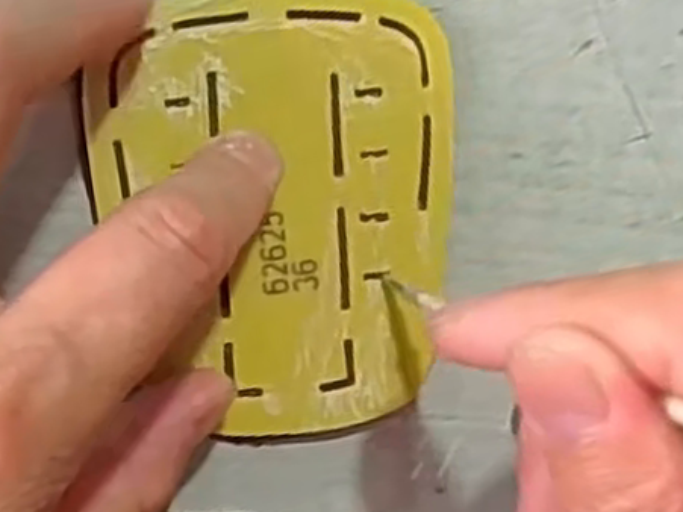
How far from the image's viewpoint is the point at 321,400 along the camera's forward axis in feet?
0.724

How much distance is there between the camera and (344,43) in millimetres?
224

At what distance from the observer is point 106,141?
0.680ft

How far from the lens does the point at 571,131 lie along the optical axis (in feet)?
0.800

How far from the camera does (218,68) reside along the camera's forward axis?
8.46 inches

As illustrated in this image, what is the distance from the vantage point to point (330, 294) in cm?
22.1

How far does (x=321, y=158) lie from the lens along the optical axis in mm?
222

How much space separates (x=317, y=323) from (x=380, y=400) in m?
0.020

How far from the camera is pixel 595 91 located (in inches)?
9.67

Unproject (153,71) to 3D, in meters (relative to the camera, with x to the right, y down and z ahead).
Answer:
(-0.036, -0.035, 0.210)

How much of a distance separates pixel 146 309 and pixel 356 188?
2.82 inches

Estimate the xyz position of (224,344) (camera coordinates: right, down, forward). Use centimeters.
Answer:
(-2.3, 1.7, 21.5)

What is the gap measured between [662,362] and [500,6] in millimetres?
95

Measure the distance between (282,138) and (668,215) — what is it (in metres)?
0.084

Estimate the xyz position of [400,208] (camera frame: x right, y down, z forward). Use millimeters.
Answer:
(10, -9, 227)

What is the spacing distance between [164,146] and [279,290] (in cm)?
3.6

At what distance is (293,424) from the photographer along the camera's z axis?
0.219m
